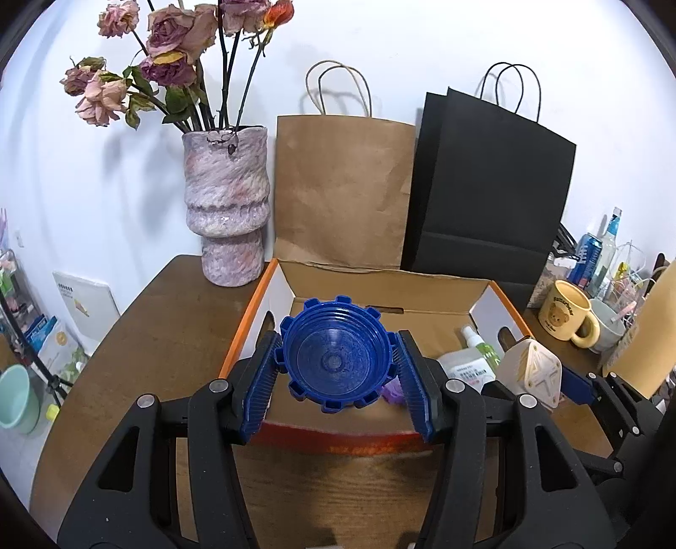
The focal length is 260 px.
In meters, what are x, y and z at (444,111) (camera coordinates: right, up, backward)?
(0.134, 0.193, -0.260)

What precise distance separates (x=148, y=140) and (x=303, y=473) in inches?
22.44

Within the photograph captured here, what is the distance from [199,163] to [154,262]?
353 millimetres

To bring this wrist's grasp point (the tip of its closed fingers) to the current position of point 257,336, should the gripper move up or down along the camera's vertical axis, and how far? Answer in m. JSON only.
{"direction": "down", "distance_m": 0.034}

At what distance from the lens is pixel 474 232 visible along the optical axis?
328mm

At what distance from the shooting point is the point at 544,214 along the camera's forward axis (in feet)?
0.991

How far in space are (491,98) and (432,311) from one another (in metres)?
0.378

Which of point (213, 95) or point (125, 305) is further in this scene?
point (125, 305)

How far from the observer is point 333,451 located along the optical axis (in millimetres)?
180

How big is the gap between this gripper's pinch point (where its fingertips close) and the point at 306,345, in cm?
2.5

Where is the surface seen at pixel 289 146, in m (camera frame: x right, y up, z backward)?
(-0.067, 0.176, -0.345)

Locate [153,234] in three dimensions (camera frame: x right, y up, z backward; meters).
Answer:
(-0.394, 0.072, -0.460)

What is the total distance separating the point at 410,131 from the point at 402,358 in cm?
32.7

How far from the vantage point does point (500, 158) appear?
27.7 centimetres

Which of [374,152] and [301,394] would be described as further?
[374,152]

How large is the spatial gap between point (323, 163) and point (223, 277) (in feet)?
0.741

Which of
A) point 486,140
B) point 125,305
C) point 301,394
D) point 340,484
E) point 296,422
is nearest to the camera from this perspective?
point 301,394

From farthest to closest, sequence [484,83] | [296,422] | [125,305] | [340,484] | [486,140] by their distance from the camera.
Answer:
[125,305], [484,83], [486,140], [296,422], [340,484]

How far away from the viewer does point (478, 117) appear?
0.839 feet

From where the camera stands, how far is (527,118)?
319 millimetres

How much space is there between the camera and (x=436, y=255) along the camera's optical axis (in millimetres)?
346

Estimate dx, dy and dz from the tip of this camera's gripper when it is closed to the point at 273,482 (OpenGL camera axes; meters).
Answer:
(-0.052, -0.146, -0.029)

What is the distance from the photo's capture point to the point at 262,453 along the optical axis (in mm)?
182

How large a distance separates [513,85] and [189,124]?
543 millimetres

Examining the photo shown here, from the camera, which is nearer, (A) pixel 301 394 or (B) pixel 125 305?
(A) pixel 301 394

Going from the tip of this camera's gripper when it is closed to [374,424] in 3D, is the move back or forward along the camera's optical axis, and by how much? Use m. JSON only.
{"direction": "forward", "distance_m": 0.088}

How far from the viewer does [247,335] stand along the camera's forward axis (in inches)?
8.86
